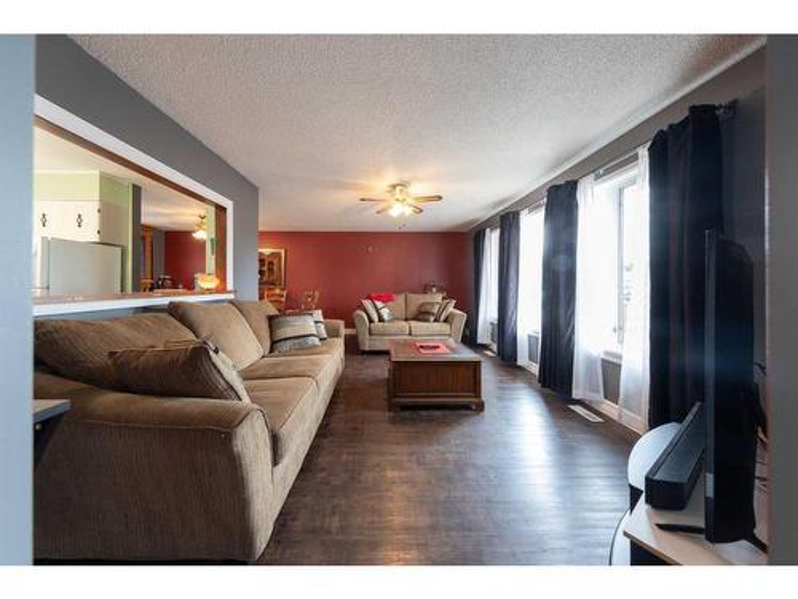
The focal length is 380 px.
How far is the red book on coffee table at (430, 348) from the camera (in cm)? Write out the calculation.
Edges: (416, 347), (448, 347)
Actual size ≈ 32.4 cm
Apparent size = 448 - 416 = 32 px
Depth = focal length × actual size / apparent size = 380 × 32.4 / 32 = 384.8 cm
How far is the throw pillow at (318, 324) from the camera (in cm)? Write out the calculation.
Edges: (314, 309), (326, 339)
Actual size ≈ 38.0 cm
Apparent size = √((326 - 314)² + (339 - 309)²) = 32 px
Depth = focal length × actual size / apparent size = 380 × 38.0 / 32 = 451.2 cm
